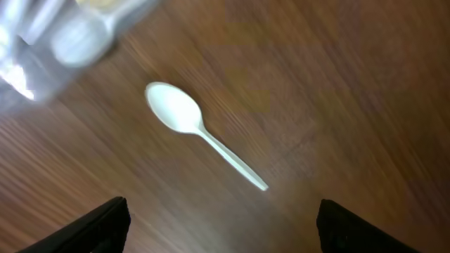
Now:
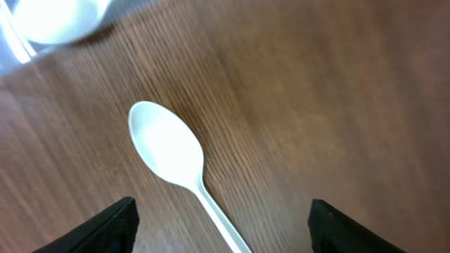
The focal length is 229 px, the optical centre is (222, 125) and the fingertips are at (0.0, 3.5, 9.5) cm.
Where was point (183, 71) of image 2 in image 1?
[171, 57]
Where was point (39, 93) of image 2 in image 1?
[81, 99]
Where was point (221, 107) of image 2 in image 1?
[202, 75]
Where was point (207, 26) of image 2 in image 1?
[179, 24]
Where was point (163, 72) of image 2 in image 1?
[158, 62]
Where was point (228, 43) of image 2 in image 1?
[195, 32]
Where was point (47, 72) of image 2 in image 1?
[85, 84]
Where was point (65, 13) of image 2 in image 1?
[87, 42]
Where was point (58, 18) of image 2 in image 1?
[83, 47]
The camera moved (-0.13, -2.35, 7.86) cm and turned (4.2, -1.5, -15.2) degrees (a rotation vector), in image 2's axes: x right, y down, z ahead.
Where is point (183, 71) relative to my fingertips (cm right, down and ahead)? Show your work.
In image 1: (171, 57)
Lens distortion: small, but there's too little parallax to triangulate reliably
Depth by eye ~ 15.0 cm
Right of the camera = (x - centre x) * depth / focal length = (183 - 222) * 15.0 / 229 = -2.6 cm
Down from the camera = (y - centre y) * depth / focal length = (71 - 125) * 15.0 / 229 = -3.5 cm
From the fingertips = (right, down, depth) - fingertips = (-2.6, -3.5, 15.0) - (0.0, 3.5, 9.5) = (-2.6, -7.0, 5.5) cm
Is that point where the fingertips would close? no
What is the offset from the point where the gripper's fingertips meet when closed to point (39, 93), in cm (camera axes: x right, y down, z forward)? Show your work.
In image 1: (81, 99)
Lens distortion: small
With the camera's turn undone = (81, 99) rotated by (-4.2, 1.5, 15.2) degrees = (100, 82)
Shift in x = 100 - 39 = 61 px
Pixels from centre = 100 - 222 = -122 px
Depth = (focal length * move right - pixels from centre * move ahead) / shift = (229 * (-0.13) - (-122) * 7.86) / 61 = (-29.77 - (-958.92)) / 61 = 929.15 / 61 = 15.2 cm
Right of the camera ~ -12.4 cm
Down from the camera ~ -2.1 cm
From the fingertips = (right, down, depth) - fingertips = (-12.4, -2.1, 15.2) - (0.0, 3.5, 9.5) = (-12.4, -5.6, 5.7) cm
Is that point where the fingertips would close? no
